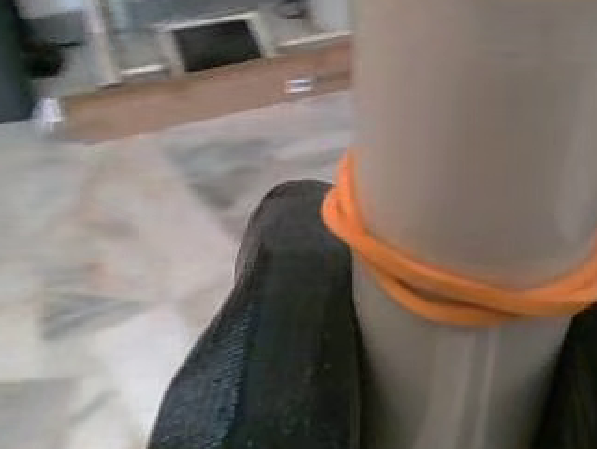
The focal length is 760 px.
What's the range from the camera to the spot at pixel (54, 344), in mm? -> 1181
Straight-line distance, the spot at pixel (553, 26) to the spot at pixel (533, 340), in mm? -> 27
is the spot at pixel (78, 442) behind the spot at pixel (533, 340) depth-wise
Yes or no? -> yes
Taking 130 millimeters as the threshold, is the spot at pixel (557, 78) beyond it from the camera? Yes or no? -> no
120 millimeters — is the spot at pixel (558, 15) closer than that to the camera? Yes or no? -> yes
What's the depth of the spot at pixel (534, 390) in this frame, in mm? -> 71
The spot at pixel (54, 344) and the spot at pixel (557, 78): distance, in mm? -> 1197
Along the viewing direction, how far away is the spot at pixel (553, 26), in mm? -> 59
